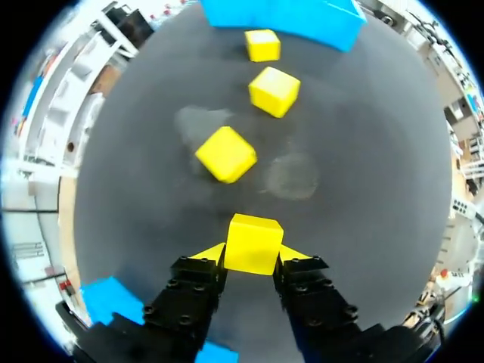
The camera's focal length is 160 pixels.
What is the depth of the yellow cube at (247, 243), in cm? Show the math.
Physical size ≈ 3.3 cm
Edge pixels: (226, 240), (279, 249)
Size in the image = √((279 - 226)² + (249 - 240)²) = 54 px
Depth = focal length · physical size / size in the image = 160 · 3.3 / 54 = 9.8 cm
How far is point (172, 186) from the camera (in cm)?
14.6
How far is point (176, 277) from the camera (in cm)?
7.2
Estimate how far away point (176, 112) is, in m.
0.152
